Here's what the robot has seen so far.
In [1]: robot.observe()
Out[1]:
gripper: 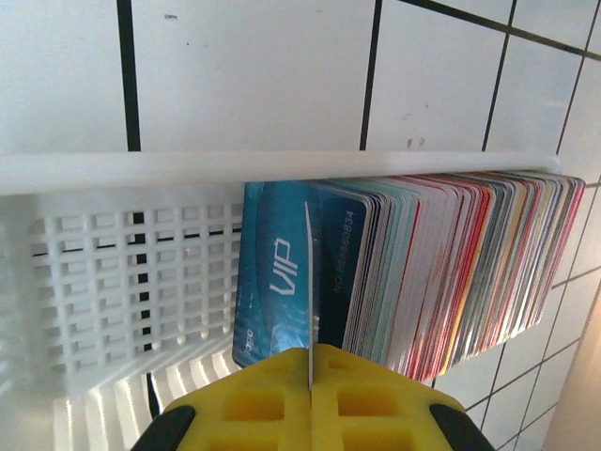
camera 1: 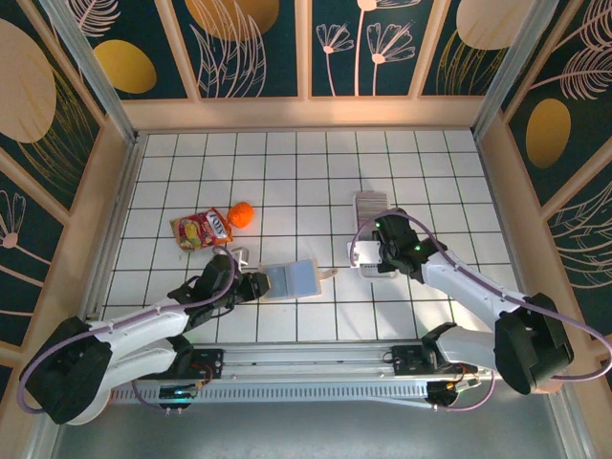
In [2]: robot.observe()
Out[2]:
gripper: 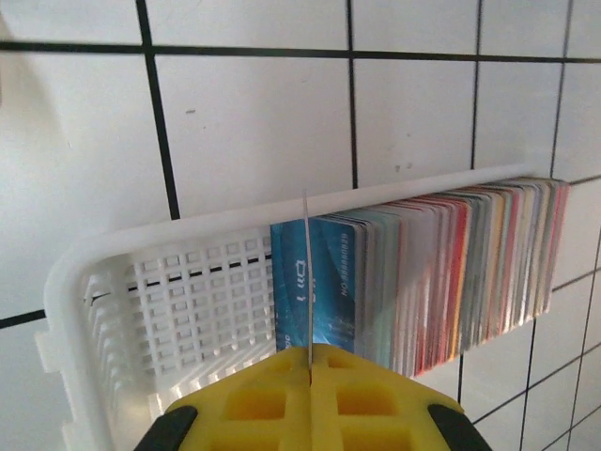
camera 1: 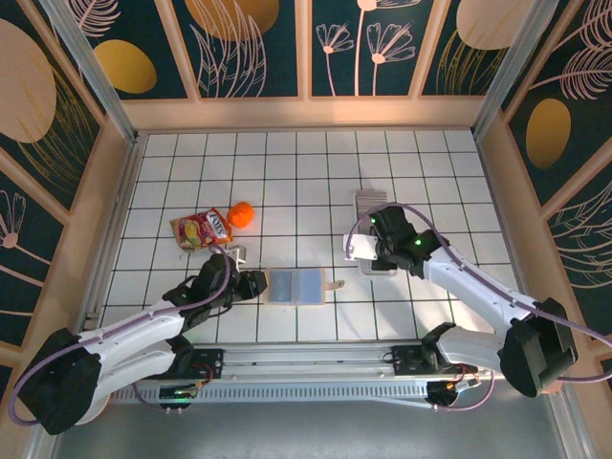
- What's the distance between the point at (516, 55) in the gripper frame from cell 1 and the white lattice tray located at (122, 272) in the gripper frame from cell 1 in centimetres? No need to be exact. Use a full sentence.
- The estimated distance from the white lattice tray located at (122, 272) in the gripper frame from cell 1 to the point at (516, 55) in the gripper frame from cell 1 is 24 centimetres.
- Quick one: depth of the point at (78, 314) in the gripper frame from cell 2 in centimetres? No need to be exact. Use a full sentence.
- The point at (78, 314) in the gripper frame from cell 2 has a depth from the camera of 12 centimetres.
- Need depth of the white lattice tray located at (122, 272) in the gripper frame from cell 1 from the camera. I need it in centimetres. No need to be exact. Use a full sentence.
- The white lattice tray located at (122, 272) in the gripper frame from cell 1 lies at roughly 13 centimetres from the camera.
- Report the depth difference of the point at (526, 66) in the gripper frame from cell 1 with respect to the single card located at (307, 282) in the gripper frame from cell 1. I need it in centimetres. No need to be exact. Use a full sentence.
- The range offset of the point at (526, 66) in the gripper frame from cell 1 beyond the single card located at (307, 282) in the gripper frame from cell 1 is 11 centimetres.
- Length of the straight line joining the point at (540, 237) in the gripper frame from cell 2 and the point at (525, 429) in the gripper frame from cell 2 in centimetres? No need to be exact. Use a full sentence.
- The point at (540, 237) in the gripper frame from cell 2 and the point at (525, 429) in the gripper frame from cell 2 are 28 centimetres apart.
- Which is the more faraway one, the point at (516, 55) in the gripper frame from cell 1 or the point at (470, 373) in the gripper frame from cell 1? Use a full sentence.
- Comparing how far the point at (516, 55) in the gripper frame from cell 1 and the point at (470, 373) in the gripper frame from cell 1 are from the camera, the farther is the point at (470, 373) in the gripper frame from cell 1.
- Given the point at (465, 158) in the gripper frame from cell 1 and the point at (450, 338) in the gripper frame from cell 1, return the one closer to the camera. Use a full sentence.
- Of the point at (465, 158) in the gripper frame from cell 1 and the point at (450, 338) in the gripper frame from cell 1, the shallower in depth is the point at (450, 338) in the gripper frame from cell 1.
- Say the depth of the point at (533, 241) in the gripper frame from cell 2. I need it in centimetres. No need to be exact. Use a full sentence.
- The camera depth at the point at (533, 241) in the gripper frame from cell 2 is 21 centimetres.
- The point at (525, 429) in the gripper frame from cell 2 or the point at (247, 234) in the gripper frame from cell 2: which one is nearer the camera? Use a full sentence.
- Of the point at (525, 429) in the gripper frame from cell 2 and the point at (247, 234) in the gripper frame from cell 2, the camera is closer to the point at (247, 234) in the gripper frame from cell 2.
